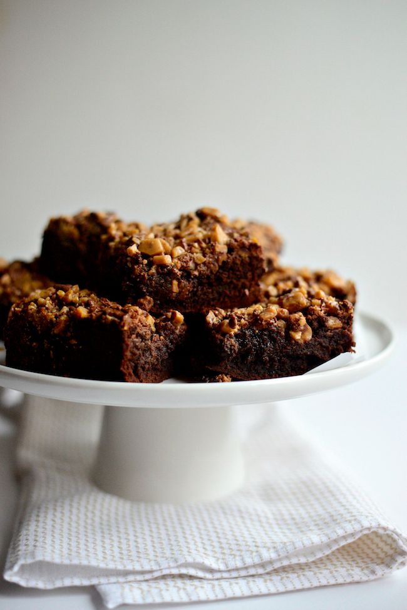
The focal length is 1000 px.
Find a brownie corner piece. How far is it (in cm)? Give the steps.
Pixel: (92, 337)
Edges: (5, 327), (181, 348)
Apparent size = sqrt((181 - 5)^2 + (348 - 327)^2) = 177 px
True size: about 7.0 cm
Distance = focal length * true size / apparent size = 1000 * 7.0 / 177 = 39.5 cm
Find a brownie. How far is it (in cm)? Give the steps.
Pixel: (157, 258)
Edges: (42, 247), (264, 270)
Apparent size = sqrt((264 - 42)^2 + (270 - 247)^2) = 223 px
True size: about 9.4 cm
Distance = focal length * true size / apparent size = 1000 * 9.4 / 223 = 42.2 cm
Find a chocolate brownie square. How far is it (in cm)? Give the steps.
Pixel: (277, 336)
Edges: (200, 351), (352, 319)
Apparent size = sqrt((352 - 200)^2 + (351 - 319)^2) = 155 px
True size: about 6.3 cm
Distance = focal length * true size / apparent size = 1000 * 6.3 / 155 = 40.6 cm
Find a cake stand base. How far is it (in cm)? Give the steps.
Pixel: (168, 454)
Edges: (98, 454), (241, 454)
Apparent size = 241 - 98 = 143 px
True size: about 6.1 cm
Distance = focal length * true size / apparent size = 1000 * 6.1 / 143 = 42.7 cm
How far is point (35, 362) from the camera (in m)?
0.400
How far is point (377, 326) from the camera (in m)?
0.491
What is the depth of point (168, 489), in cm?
42.3
